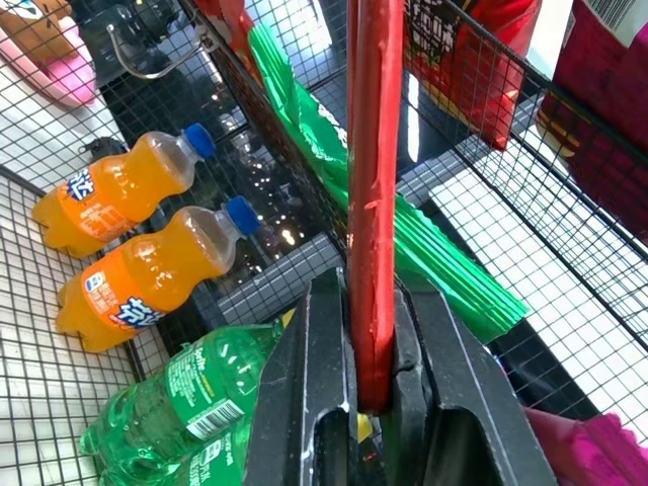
What's the distance from my viewpoint to the spot at (450,342) (millimetres)?
Answer:
68
What's the distance from my viewpoint to the spot at (22,200) (millimetres)?
Answer:
330
What's the distance from my viewpoint to the spot at (391,169) (millimetres)?
Answer:
61
